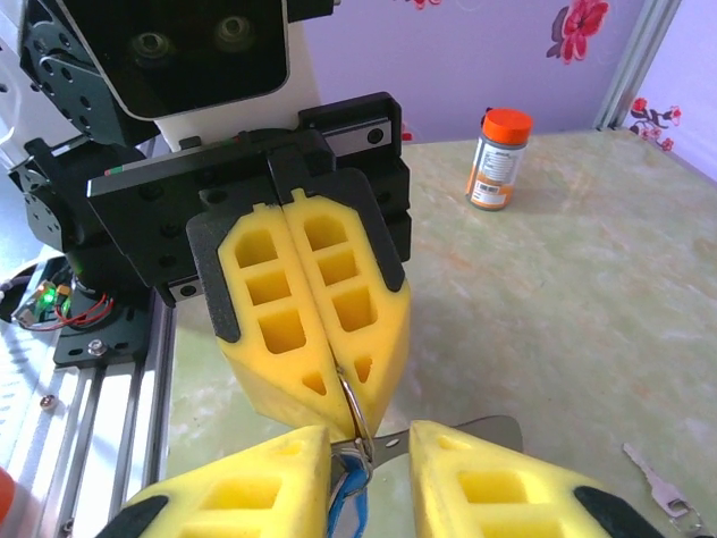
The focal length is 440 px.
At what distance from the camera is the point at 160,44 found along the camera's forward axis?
0.096 metres

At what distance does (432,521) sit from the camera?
2.61 inches

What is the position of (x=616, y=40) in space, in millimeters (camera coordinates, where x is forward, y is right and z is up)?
(711, 421, 373)

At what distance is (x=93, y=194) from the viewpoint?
125mm

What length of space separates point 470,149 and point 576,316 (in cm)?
32.8

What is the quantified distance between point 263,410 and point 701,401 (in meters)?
0.396

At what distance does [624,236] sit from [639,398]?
231mm

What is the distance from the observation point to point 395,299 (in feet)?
0.379

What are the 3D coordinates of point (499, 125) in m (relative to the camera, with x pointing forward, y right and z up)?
(0.471, 0.151, 0.154)

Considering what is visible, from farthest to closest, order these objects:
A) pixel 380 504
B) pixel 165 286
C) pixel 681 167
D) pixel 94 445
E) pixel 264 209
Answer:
1. pixel 681 167
2. pixel 94 445
3. pixel 380 504
4. pixel 165 286
5. pixel 264 209

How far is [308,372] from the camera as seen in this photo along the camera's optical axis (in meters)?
0.106

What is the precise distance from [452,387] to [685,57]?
66.4cm

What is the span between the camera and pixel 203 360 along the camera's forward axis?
1.206ft

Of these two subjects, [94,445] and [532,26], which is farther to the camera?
[532,26]

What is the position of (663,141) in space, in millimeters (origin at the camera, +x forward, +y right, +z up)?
(711, 497, 208)

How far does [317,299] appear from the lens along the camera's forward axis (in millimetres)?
114

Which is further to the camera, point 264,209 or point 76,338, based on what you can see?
point 76,338

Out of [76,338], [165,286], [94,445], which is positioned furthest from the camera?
[76,338]

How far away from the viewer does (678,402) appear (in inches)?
13.98

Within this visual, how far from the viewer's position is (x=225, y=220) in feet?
0.401

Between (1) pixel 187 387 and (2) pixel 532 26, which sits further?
(2) pixel 532 26

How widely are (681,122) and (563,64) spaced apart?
0.202m

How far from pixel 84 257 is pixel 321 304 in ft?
1.073
